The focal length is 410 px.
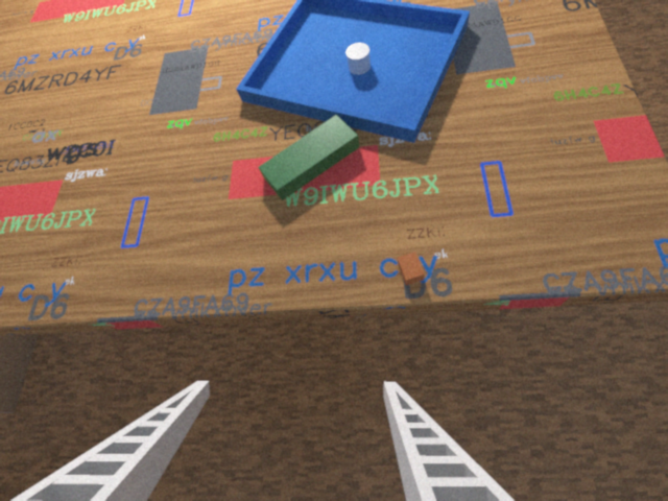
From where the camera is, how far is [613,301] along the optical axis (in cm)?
36.8

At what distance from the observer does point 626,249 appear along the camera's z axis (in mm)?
365

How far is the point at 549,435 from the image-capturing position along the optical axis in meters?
1.064

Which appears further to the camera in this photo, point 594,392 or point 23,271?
point 594,392

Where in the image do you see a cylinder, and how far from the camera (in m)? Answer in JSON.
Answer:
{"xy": [358, 58], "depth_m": 0.489}

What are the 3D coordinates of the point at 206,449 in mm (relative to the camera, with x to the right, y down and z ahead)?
(-372, 579, 1186)

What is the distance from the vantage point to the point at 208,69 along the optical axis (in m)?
0.564

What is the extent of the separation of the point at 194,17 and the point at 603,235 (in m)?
0.626

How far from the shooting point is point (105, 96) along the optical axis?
0.574m

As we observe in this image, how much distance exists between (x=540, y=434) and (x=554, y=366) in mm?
187

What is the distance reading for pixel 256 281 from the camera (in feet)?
1.349

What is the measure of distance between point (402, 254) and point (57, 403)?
1.420 meters

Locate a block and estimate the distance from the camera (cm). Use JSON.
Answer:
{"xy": [309, 157], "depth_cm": 44.2}

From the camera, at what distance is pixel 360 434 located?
1.137 metres

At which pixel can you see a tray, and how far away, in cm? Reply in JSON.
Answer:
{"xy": [327, 74], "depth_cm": 51.8}

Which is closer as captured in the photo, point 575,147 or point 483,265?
point 483,265

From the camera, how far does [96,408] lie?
1291mm

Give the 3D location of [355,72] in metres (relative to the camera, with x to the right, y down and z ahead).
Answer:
(0.027, -0.222, 0.508)

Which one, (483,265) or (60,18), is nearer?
(483,265)

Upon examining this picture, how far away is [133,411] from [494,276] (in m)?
1.275
